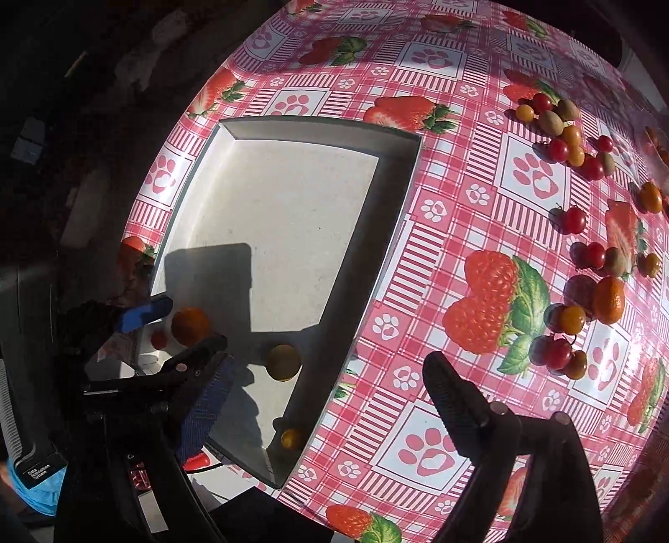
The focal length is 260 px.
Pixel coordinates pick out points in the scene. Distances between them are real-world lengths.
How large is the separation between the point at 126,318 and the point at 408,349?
21.4 centimetres

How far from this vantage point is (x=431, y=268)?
178mm

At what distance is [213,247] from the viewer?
239mm

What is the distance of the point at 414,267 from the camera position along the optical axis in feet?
0.598

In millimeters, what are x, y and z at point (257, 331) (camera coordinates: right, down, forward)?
(-61, 40, 213)

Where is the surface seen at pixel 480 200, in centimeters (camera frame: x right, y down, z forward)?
(12.1, -6.7, 17.0)

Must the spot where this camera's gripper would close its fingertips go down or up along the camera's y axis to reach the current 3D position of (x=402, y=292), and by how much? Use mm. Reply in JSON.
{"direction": "up", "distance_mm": 31}

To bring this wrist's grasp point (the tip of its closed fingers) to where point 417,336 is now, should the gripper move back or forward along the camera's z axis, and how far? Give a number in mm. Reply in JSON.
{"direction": "forward", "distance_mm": 47}

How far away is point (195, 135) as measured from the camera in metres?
0.250

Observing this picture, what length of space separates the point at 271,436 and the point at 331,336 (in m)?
0.112

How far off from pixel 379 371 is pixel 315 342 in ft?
0.176

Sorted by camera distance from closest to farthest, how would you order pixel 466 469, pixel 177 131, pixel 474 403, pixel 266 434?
1. pixel 474 403
2. pixel 466 469
3. pixel 266 434
4. pixel 177 131

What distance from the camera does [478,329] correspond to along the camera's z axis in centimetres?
16.2

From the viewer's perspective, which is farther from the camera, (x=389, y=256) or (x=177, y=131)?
(x=177, y=131)

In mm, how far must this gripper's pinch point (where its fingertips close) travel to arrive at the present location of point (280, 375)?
67

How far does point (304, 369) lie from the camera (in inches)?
7.73

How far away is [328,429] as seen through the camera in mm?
188

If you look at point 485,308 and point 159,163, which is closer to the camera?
point 485,308

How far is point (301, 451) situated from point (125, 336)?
27.3cm

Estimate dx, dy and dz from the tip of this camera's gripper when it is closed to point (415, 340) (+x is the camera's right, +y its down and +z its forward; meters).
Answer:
(0.062, 0.004, 0.047)

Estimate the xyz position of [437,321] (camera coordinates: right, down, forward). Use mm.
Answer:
(79, 27, 173)

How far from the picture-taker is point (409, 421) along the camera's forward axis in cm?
17.0

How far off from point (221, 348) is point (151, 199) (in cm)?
21.5

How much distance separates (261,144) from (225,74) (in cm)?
14.2

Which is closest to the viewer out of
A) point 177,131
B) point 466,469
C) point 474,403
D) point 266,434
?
point 474,403

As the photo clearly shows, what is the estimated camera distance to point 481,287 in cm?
16.5

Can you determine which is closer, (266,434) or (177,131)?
(266,434)
